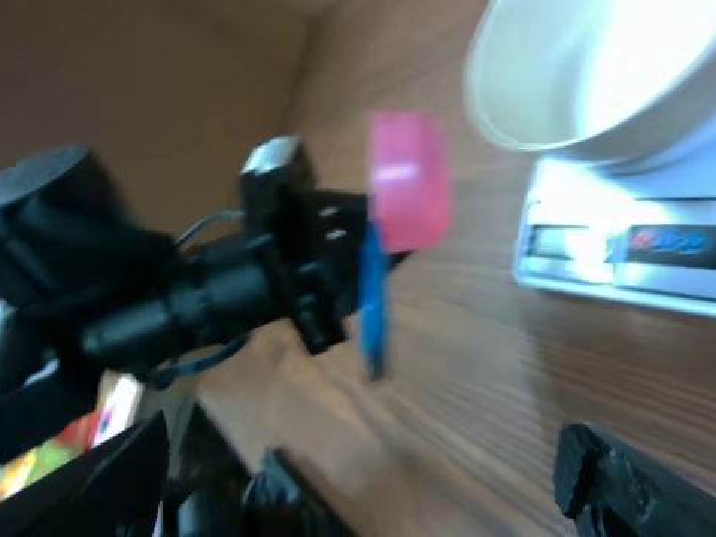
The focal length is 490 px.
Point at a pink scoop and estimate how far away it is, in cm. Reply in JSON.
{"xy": [409, 173], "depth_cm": 22.5}
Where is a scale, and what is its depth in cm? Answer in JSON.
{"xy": [661, 236], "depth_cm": 27.5}
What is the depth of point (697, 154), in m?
0.265
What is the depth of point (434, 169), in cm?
23.0
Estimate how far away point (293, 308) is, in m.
0.256
